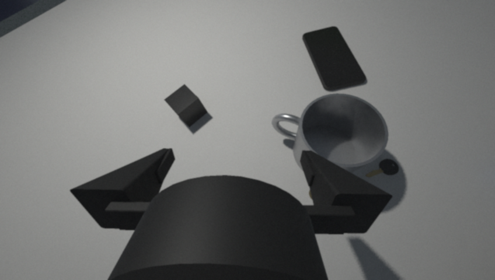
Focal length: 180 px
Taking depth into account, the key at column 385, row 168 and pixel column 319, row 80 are one hundred seventy-three millimetres apart.
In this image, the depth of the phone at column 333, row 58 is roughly three hundred twenty millimetres.
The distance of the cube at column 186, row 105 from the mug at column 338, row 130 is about two hundred forty millimetres.
